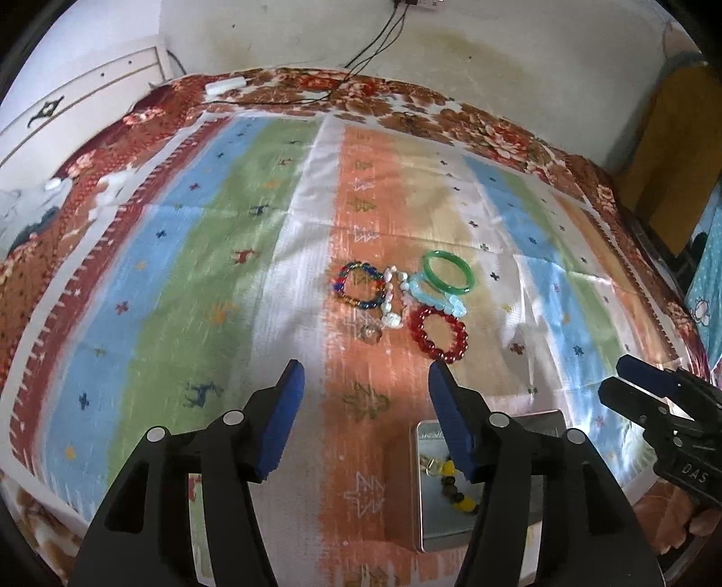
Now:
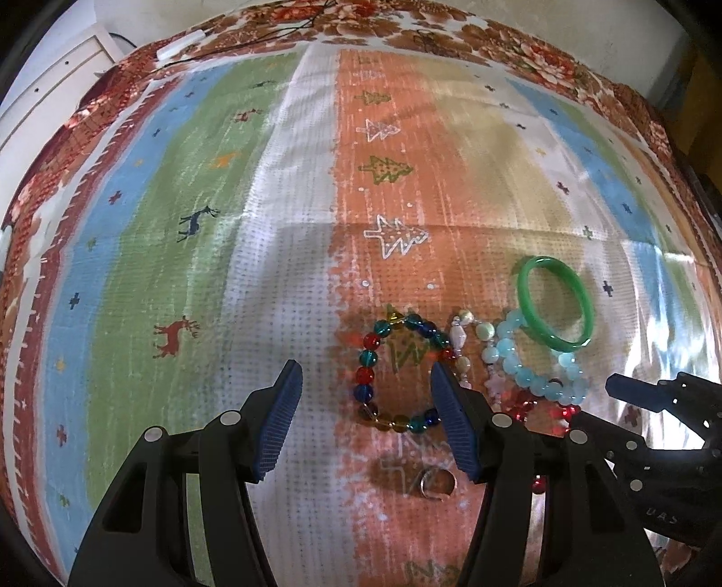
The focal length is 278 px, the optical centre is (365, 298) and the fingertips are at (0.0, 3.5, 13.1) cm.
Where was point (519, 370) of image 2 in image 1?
[420, 294]
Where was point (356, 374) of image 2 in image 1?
[336, 281]
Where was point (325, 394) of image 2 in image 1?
[320, 286]
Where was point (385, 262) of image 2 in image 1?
[355, 243]
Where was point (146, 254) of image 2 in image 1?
[226, 219]
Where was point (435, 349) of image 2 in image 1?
[375, 280]
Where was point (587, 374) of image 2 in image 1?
[470, 309]
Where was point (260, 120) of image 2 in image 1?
[293, 166]
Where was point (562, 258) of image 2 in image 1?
[459, 255]
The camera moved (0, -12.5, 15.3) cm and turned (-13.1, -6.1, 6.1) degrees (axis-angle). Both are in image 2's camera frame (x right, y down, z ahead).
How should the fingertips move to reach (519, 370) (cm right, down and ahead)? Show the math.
Same point in image 1: (420, 294)
Lens distortion: large, but it has little effect on this depth
With the camera's turn undone = (420, 294) rotated by (13.1, 6.1, -6.1) degrees = (450, 220)
Parallax in y = 220 − 370 = -150 px
Pixels from centre = 220 − 298 = -78 px
Depth = (focal length × move down − pixels from centre × move ahead) / parallax = (278 × (-12.5) − (-78) × 15.3) / (-150) = (-3475 − (-1193.4)) / (-150) = -2281.6 / (-150) = 15.2 cm
Right of the camera ≈ 9.6 cm
Down from the camera ≈ 4.5 cm
From the fingertips = (right, down, depth) − fingertips = (9.6, 4.5, 15.2) − (0.0, 3.5, 13.1) = (9.6, 1.0, 2.1) cm
Between the fingers? no
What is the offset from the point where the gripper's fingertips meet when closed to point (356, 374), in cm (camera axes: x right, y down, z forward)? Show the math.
Same point in image 1: (336, 281)
Lens distortion: small
With the camera's turn undone = (336, 281) rotated by (13.1, 6.1, -6.1) degrees = (360, 217)
Parallax in y = 217 − 374 = -157 px
Pixels from centre = 217 − 298 = -81 px
Depth = (focal length × move down − pixels from centre × move ahead) / parallax = (278 × (-12.5) − (-81) × 15.3) / (-157) = (-3475 − (-1239.3)) / (-157) = -2235.7 / (-157) = 14.2 cm
Right of the camera = (x − centre x) × depth / focal length = (356 − 365) × 14.2 / 278 = -0.5 cm
Down from the camera = (y − centre y) × depth / focal length = (374 − 298) × 14.2 / 278 = 3.9 cm
From the fingertips = (right, down, depth) − fingertips = (-0.5, 3.9, 14.2) − (0.0, 3.5, 13.1) = (-0.5, 0.4, 1.1) cm
Between the fingers? maybe
